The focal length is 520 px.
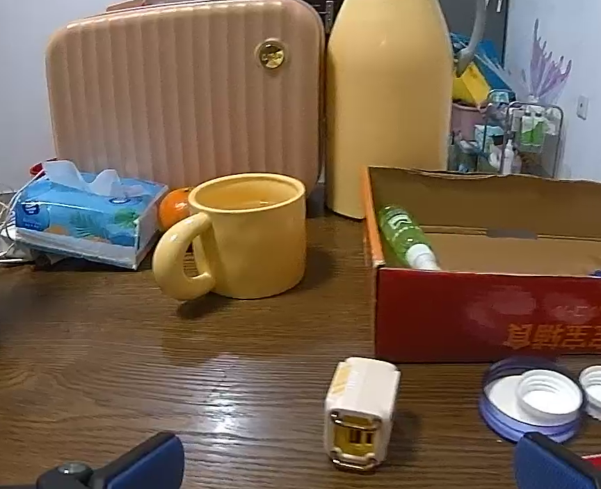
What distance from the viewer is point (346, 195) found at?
1.844ft

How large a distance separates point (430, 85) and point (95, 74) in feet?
1.153

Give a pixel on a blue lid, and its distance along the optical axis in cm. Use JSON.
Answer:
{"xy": [494, 415], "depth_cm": 27.2}

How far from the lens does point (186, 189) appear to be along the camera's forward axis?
1.665 feet

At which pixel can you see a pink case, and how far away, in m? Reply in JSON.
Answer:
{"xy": [186, 95], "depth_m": 0.515}

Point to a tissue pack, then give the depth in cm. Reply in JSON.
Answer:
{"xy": [89, 213], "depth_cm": 44.6}

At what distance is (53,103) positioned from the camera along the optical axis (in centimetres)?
52.3

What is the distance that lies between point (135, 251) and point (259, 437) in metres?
0.246

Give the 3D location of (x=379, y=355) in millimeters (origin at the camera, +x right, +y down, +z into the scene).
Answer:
(51, 72, 332)

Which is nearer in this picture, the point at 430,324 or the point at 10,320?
the point at 430,324

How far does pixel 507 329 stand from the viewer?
1.030 ft

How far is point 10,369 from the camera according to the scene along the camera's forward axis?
1.101 ft

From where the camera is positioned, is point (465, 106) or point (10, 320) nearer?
point (10, 320)

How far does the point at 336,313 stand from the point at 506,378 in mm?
146

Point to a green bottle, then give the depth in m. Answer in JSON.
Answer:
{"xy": [405, 234], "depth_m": 0.457}

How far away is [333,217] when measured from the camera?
571 millimetres

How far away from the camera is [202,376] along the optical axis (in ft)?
1.079

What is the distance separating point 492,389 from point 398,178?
0.883 feet

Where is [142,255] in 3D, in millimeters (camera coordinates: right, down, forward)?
(-150, 8, 477)

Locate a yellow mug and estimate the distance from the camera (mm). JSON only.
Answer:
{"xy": [242, 234], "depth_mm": 391}

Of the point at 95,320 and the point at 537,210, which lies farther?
the point at 537,210

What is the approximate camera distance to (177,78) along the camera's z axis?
50.8 cm

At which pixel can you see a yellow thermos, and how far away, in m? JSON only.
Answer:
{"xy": [391, 74], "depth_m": 0.500}
